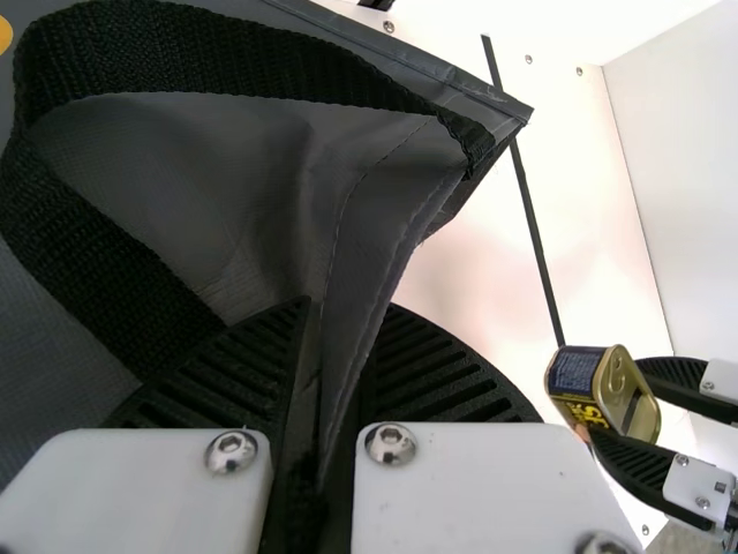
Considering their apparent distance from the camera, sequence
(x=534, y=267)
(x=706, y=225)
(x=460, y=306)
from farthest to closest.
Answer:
(x=706, y=225) → (x=534, y=267) → (x=460, y=306)

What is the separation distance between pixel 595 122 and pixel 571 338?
0.36 metres

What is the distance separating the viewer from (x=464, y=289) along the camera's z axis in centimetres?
48.1

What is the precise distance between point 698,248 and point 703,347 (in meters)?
0.16

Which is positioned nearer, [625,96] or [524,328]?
[524,328]

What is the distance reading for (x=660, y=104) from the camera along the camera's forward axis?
0.70m

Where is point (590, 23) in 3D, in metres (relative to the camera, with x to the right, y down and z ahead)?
(0.304, -0.338, 0.610)

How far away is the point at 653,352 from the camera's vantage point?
0.69m

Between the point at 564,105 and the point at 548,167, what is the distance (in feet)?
0.41

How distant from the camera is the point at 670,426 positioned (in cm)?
69.8

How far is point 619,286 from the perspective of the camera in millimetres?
671

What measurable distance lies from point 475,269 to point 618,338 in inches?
11.93

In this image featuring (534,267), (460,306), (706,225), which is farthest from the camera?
(706,225)

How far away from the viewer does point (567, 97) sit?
26.48 inches

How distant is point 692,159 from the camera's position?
675 mm

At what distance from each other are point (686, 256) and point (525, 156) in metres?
0.34

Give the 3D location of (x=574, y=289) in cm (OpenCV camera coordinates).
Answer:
(27.7, 2.6, 60.2)

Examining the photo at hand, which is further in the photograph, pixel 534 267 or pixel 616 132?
pixel 616 132

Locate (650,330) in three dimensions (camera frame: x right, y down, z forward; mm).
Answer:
(446, 96, 705)

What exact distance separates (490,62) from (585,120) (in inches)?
8.47

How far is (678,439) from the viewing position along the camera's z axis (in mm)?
705

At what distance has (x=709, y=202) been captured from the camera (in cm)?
66.4

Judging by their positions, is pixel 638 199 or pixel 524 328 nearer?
pixel 524 328
